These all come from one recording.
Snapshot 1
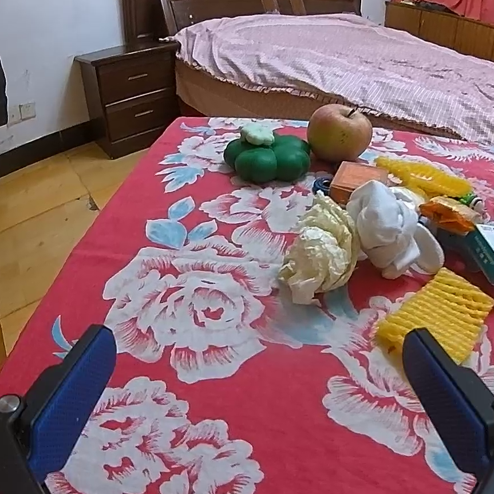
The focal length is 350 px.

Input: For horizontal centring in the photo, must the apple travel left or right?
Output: left
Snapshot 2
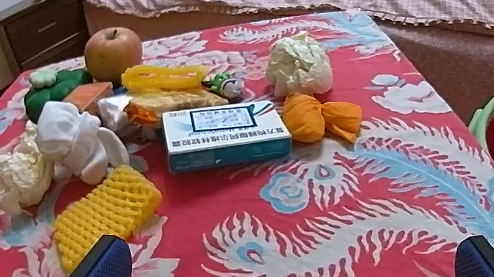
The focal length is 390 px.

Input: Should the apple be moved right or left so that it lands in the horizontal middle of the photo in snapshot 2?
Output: right
